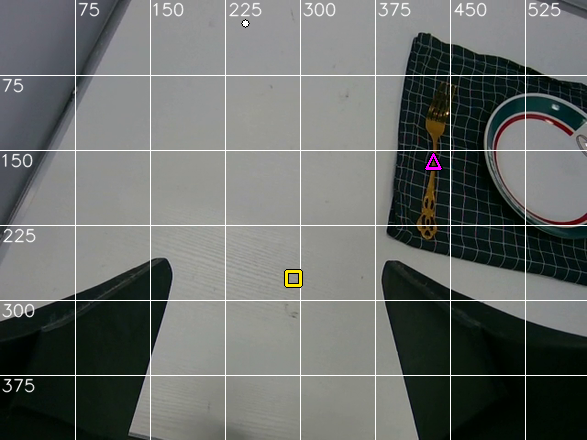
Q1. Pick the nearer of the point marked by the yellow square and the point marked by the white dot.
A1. point marked by the yellow square

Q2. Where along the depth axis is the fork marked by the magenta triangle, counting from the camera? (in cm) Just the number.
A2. 43.1

